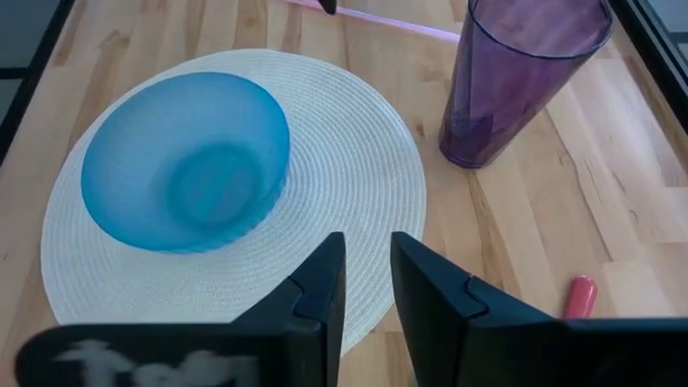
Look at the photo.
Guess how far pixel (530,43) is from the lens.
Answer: 10.8 in
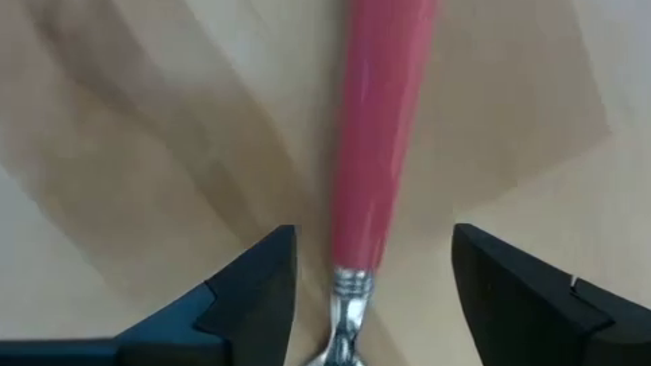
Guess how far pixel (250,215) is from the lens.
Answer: 4.5 in
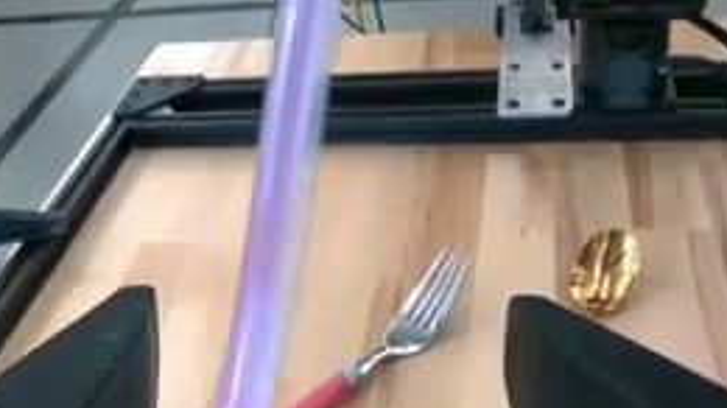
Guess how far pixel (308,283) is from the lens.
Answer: 21.4 in
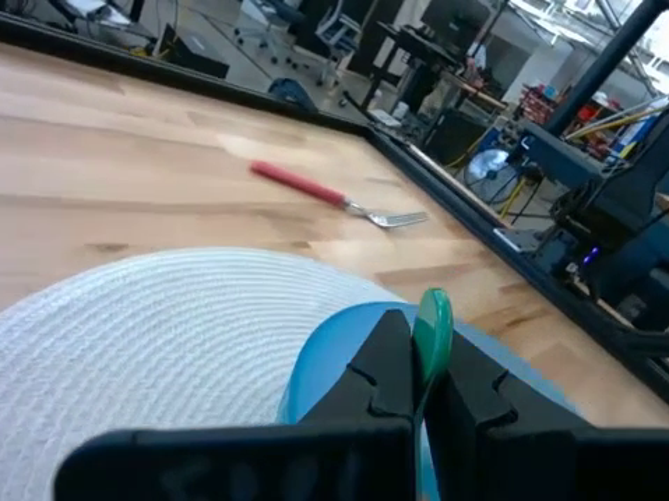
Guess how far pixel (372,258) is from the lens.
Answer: 16.3 in
